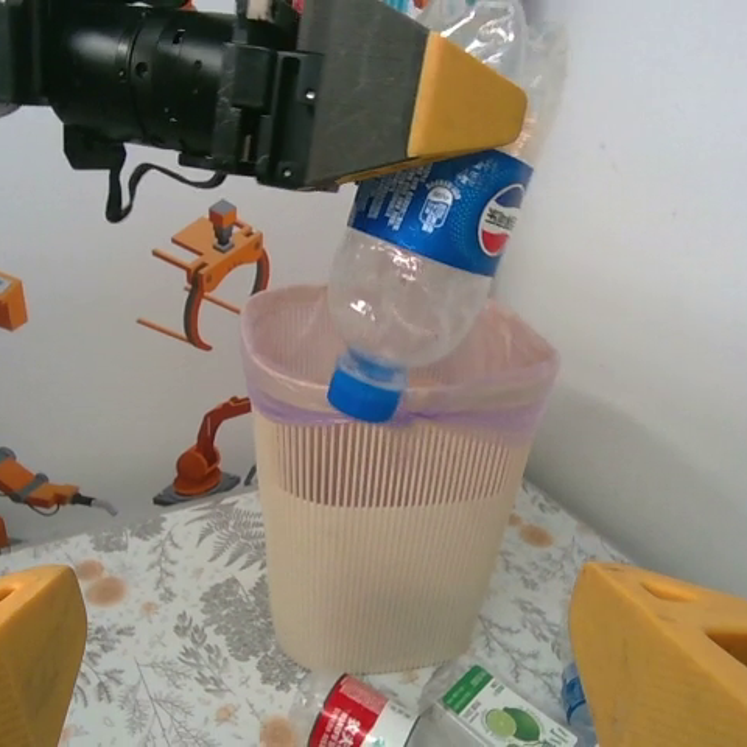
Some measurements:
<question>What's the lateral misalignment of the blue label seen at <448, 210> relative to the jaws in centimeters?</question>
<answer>4.3 cm to the right</answer>
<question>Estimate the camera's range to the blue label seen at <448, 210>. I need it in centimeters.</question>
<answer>21.1 cm</answer>
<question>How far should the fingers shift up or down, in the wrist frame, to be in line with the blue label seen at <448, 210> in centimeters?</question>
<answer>2.8 cm up</answer>
